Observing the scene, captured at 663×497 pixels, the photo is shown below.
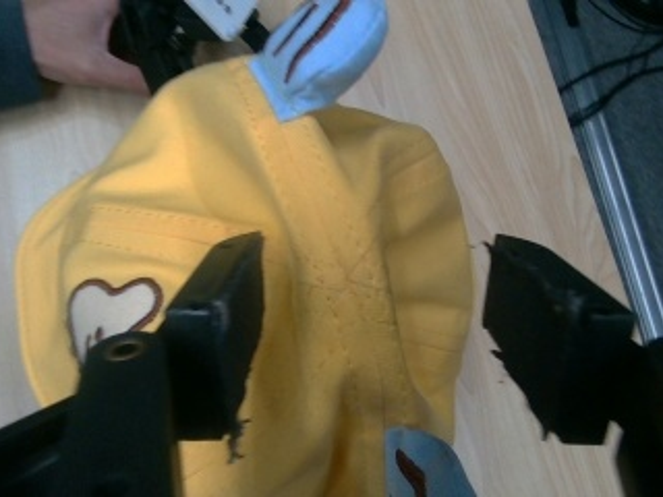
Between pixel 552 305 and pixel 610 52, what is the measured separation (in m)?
1.548

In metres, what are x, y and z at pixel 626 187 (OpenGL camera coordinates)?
(0.803, 0.166, -1.220)

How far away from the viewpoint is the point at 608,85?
126.6 cm

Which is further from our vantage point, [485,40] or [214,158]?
[485,40]

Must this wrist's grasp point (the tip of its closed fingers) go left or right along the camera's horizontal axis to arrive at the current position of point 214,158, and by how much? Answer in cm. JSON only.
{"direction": "left", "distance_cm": 4.1}

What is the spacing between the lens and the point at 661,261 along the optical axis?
1198mm

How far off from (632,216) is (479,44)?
0.997 m

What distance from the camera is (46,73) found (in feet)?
1.128

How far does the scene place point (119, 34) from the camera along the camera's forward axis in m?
0.346

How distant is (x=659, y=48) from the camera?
1.331m

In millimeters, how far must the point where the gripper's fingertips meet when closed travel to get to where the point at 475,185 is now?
353

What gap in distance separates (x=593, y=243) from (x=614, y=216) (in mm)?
897

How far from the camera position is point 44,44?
330mm

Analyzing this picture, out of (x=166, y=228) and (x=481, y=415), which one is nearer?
(x=166, y=228)

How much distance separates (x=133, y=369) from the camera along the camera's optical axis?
0.063 metres

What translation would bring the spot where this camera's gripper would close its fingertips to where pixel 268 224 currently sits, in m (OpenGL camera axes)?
(-0.026, 0.013, -0.012)

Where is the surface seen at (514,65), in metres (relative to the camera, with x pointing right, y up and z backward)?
(0.191, 0.192, -0.469)

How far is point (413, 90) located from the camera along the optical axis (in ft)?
1.444

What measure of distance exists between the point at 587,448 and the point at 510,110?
12.97 inches

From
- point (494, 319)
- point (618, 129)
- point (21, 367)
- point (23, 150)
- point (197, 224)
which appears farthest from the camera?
point (618, 129)

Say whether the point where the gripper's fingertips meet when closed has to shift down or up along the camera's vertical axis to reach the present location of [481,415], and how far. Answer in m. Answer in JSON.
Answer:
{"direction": "down", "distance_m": 0.140}

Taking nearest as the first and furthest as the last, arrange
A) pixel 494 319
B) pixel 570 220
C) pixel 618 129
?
pixel 494 319 < pixel 570 220 < pixel 618 129

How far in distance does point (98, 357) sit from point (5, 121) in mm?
391

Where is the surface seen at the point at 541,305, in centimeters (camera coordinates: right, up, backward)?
(3.6, -1.0, -7.8)

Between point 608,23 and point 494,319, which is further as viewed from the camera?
point 608,23

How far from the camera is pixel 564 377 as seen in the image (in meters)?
0.072
